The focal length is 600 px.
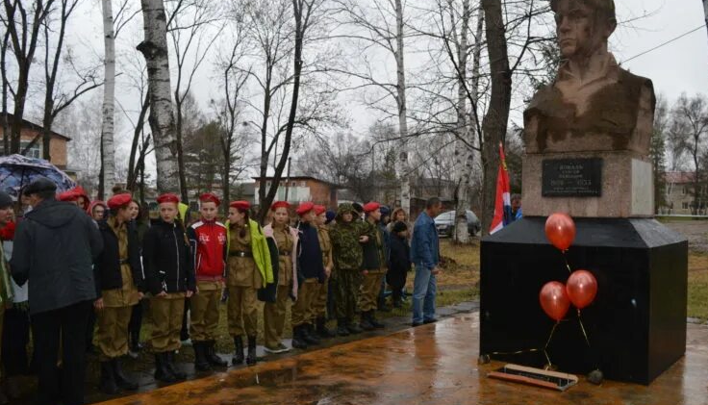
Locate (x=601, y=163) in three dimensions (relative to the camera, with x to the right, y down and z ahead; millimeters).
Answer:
(2200, -350, 5239)

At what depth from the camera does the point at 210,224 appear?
617cm

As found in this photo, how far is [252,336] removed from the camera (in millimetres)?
6360

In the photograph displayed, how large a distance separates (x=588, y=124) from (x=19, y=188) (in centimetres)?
757

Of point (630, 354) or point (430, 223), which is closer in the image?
point (630, 354)

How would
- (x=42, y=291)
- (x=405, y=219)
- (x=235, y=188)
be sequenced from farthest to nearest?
1. (x=235, y=188)
2. (x=405, y=219)
3. (x=42, y=291)

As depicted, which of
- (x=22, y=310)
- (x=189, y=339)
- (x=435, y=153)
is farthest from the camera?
(x=435, y=153)

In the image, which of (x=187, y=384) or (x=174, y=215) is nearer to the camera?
(x=187, y=384)

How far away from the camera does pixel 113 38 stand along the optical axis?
14732mm

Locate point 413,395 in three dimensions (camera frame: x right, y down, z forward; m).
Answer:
(0.44, 1.45, 4.47)

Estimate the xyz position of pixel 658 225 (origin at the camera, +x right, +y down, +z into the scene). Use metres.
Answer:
(2.92, 0.22, 5.65)

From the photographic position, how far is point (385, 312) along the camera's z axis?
953 cm

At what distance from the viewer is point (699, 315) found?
27.7 feet

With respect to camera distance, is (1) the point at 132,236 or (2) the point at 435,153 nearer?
(1) the point at 132,236

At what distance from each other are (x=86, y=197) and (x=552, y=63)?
8858 millimetres

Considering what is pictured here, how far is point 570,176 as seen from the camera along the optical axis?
540 cm

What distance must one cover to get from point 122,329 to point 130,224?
3.23ft

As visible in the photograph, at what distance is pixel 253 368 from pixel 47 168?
525cm

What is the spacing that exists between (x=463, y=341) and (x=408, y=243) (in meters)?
3.61

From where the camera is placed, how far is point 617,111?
16.9 feet

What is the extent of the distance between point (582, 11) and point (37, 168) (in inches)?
292

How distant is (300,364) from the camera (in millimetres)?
5502

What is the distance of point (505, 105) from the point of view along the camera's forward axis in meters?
11.6
